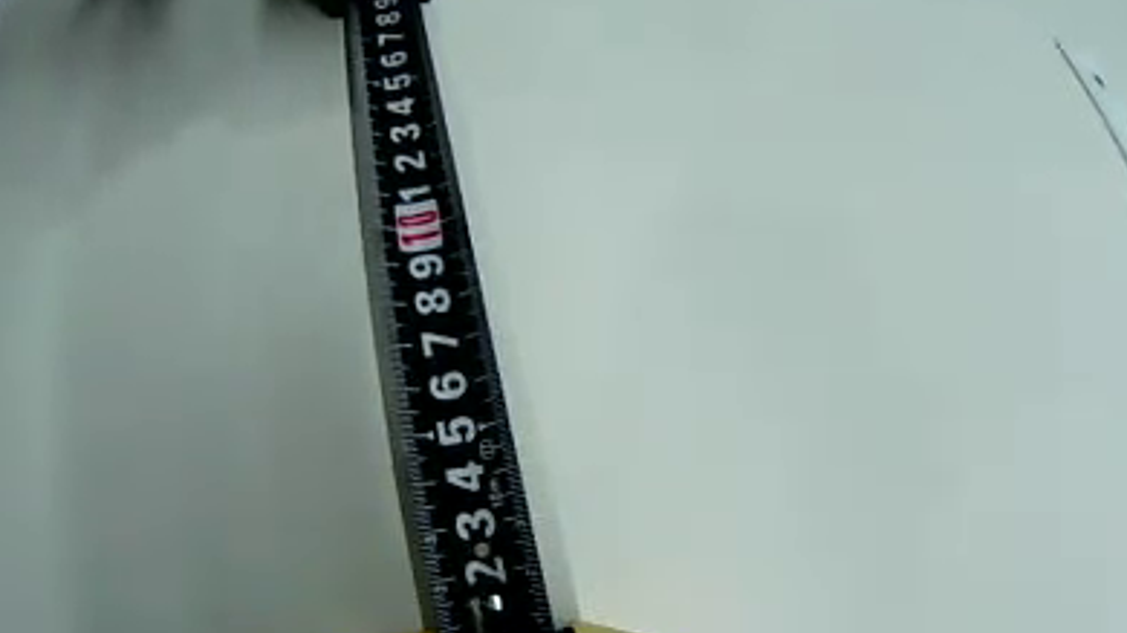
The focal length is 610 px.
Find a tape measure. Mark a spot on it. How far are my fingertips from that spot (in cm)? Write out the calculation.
Where the fingertips would meet: pixel (499, 624), depth ≈ 12.5 cm
Tape measure: pixel (443, 391), depth ≈ 13.2 cm
Ahead = object depth − fingertip depth = 13.2 − 12.5 = 0.7 cm
Right of the fingertips ≈ -1.2 cm
Down from the fingertips ≈ -5.2 cm
Total distance = √(ahead² + right² + down²) = √(0.7² + (-1.2)² + (-5.2)²) = 5.4 cm
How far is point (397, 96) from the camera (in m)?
0.154
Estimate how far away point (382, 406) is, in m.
0.144
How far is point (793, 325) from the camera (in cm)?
15.0
